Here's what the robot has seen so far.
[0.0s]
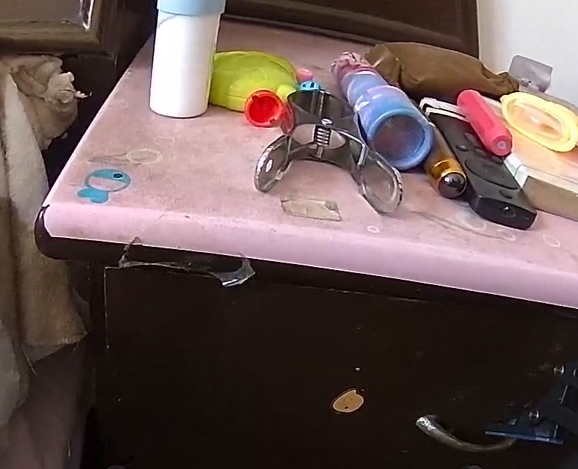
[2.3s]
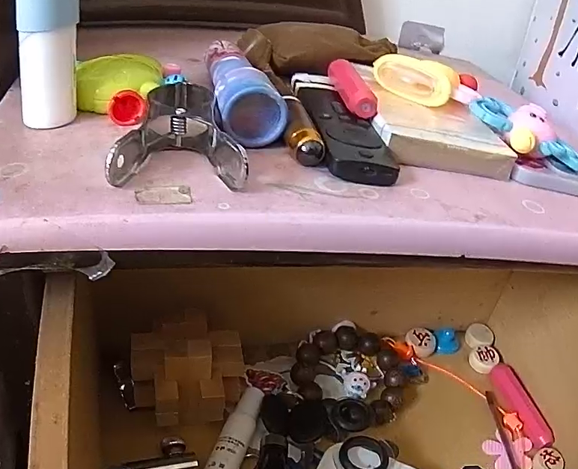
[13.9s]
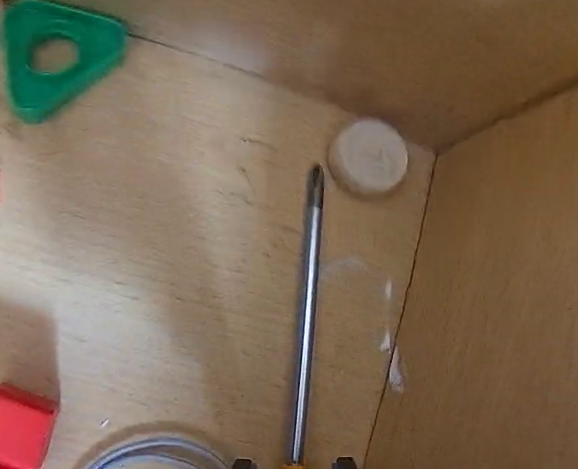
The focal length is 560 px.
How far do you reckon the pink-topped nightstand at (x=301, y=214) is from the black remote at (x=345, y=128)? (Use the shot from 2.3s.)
0.082 meters.
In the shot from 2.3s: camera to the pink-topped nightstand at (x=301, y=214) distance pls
0.252 meters.
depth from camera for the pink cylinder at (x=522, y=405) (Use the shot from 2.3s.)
0.413 meters.
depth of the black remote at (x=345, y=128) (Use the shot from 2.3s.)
0.311 meters.
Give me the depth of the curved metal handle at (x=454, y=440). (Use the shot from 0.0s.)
0.302 meters.
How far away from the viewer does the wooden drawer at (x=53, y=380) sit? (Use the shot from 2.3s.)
0.211 meters.
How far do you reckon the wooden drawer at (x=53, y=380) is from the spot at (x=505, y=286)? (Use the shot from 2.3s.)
0.390 meters.
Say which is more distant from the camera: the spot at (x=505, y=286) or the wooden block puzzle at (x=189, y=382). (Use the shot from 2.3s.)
The spot at (x=505, y=286).
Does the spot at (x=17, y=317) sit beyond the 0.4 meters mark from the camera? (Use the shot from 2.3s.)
No.
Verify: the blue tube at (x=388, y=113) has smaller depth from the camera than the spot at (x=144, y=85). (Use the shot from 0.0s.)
Yes.
